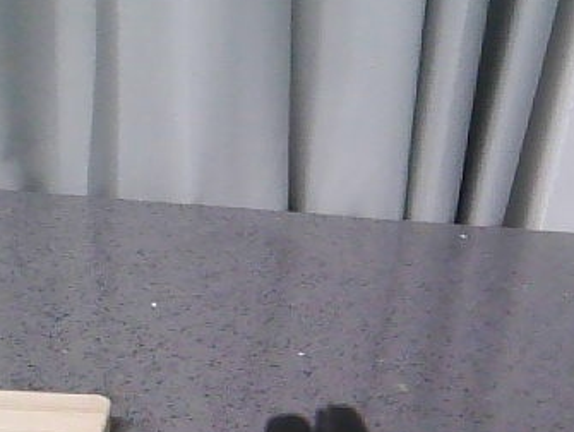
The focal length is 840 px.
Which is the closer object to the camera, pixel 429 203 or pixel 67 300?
pixel 67 300

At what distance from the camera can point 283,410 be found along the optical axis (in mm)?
504

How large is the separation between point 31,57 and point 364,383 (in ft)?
1.38

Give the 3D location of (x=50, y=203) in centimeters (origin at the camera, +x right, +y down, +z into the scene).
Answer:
(-20.9, -1.1, 75.6)

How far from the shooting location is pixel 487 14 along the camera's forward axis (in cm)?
73.7

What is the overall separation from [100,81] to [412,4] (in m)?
0.28

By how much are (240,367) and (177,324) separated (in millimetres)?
67

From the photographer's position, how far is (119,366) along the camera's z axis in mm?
532

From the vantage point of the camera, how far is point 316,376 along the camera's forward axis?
540 millimetres

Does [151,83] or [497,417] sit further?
[151,83]

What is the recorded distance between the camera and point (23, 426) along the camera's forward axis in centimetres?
44.3

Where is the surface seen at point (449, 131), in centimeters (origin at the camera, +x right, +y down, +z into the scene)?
(14.8, -7.7, 75.8)

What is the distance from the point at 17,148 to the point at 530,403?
500 mm

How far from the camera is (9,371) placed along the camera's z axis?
1.704ft

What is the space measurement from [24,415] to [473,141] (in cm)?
49.4

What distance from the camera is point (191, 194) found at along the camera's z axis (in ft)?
2.57

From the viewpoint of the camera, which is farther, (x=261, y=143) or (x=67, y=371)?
(x=261, y=143)

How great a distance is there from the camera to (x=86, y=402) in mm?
466

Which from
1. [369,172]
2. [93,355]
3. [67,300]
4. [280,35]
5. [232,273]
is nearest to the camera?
[93,355]

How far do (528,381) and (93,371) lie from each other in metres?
0.28

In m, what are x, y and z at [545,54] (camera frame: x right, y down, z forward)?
(0.230, -0.144, 0.743)

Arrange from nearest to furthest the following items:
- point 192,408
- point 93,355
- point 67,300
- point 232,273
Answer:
1. point 192,408
2. point 93,355
3. point 67,300
4. point 232,273

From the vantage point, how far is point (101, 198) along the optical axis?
2.559 ft
